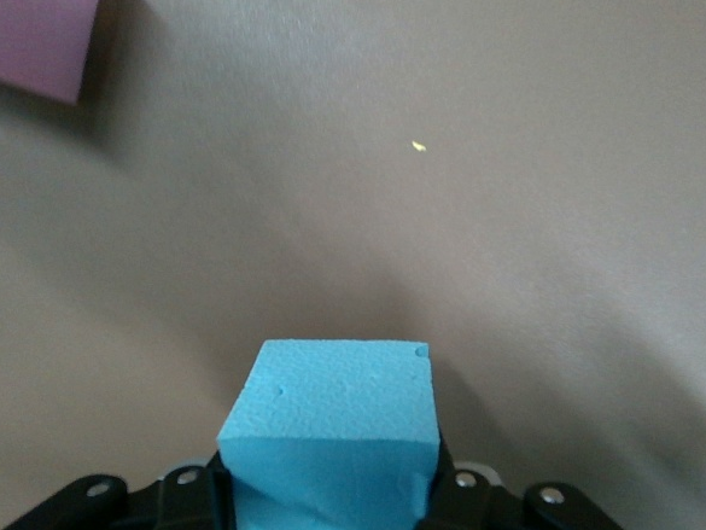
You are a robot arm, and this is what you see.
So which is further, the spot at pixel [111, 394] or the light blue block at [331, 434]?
the spot at pixel [111, 394]
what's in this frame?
A black gripper holds a light blue foam-like block over a plain grey surface, with part of a purple block in the top left corner and a tiny yellowish speck on the surface.
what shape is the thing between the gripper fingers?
It's a rectangular block with flat faces.
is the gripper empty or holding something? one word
Holding
